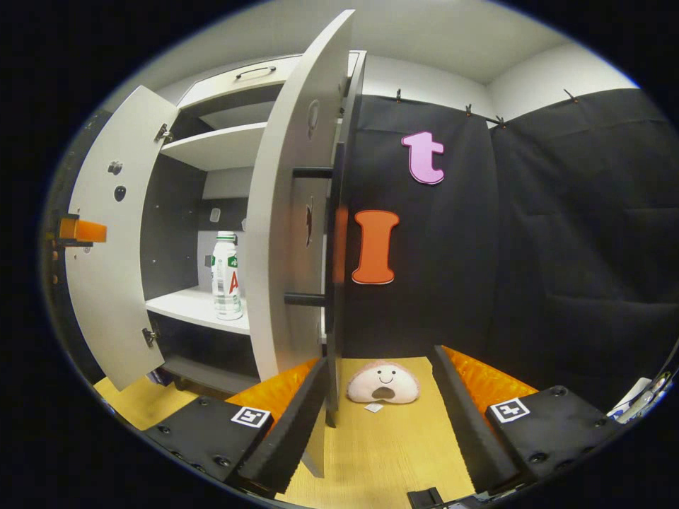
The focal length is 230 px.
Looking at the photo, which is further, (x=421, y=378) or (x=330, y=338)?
(x=421, y=378)

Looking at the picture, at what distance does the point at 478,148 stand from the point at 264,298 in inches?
45.45

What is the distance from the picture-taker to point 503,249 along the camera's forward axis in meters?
0.818

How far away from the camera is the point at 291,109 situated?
5.02 inches

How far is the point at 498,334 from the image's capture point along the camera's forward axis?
0.793m

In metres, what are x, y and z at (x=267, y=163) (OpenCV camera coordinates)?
(-0.048, -0.065, 0.129)

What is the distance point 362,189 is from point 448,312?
0.688m

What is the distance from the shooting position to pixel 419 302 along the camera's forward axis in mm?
870

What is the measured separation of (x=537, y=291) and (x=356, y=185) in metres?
0.904

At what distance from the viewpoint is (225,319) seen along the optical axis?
434 mm

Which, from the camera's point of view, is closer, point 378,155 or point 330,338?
point 330,338

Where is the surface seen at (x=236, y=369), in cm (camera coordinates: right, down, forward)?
(-30.7, 35.8, 51.6)

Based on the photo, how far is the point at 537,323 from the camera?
61.6 cm

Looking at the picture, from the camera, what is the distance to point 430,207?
33.61 inches

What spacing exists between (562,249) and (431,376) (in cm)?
76.3

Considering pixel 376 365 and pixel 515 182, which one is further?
pixel 515 182

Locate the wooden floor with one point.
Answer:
(388, 452)

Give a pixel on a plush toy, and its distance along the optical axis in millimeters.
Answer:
(383,383), 535 millimeters

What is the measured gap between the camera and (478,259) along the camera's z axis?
33.01 inches
